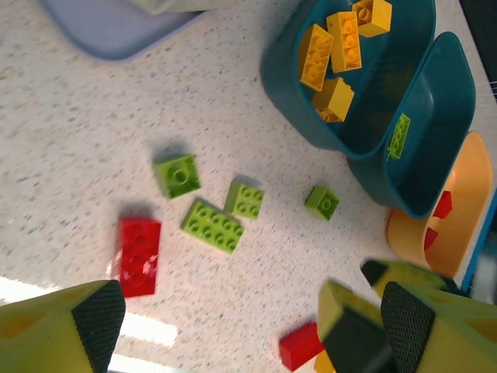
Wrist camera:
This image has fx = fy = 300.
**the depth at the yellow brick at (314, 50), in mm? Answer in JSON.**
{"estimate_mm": 327}

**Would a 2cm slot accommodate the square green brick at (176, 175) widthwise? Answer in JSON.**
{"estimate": false}

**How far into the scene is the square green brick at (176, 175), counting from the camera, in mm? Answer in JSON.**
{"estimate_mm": 262}

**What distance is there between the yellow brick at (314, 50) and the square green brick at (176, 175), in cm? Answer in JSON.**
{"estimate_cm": 20.4}

